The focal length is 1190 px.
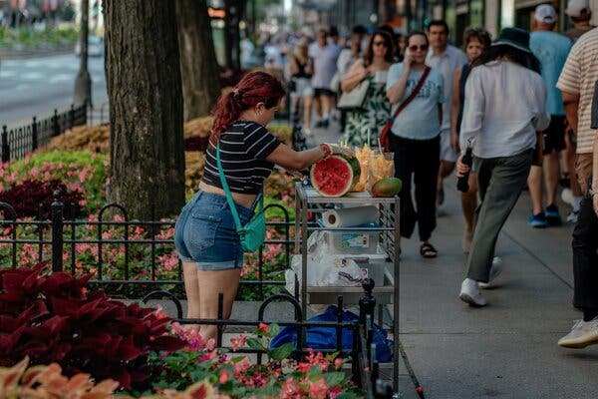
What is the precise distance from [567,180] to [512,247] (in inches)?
134

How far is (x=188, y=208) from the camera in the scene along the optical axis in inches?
223

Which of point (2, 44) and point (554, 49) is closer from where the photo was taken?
point (554, 49)

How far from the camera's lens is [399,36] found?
16.5 metres

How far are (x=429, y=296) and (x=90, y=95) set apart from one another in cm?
2048

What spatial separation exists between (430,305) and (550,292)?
1071 mm

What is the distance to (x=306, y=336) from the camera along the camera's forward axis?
211 inches

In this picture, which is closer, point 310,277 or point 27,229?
point 310,277

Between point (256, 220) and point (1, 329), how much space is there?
1.95 meters

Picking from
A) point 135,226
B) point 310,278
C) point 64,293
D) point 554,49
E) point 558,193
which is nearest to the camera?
point 64,293

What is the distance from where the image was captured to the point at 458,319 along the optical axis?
7.78m

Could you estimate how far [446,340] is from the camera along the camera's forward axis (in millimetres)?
7195

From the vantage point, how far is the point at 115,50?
9.45 meters

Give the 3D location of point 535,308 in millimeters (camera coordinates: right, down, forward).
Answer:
(1618, 746, 8156)

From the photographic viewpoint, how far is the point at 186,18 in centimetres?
1850

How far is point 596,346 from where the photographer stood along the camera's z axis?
7090mm

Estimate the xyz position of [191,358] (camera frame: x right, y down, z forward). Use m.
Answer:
(-0.39, 0.57, 4.29)

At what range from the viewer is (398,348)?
19.5 feet

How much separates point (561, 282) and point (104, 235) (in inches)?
137

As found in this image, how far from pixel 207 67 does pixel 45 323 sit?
14532 millimetres

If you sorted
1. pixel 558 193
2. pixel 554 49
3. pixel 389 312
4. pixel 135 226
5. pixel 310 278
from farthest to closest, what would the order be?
pixel 558 193 > pixel 554 49 > pixel 135 226 > pixel 389 312 > pixel 310 278

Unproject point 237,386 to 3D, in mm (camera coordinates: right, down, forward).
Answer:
(-217, 662, 4230)

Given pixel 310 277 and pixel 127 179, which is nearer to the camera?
pixel 310 277
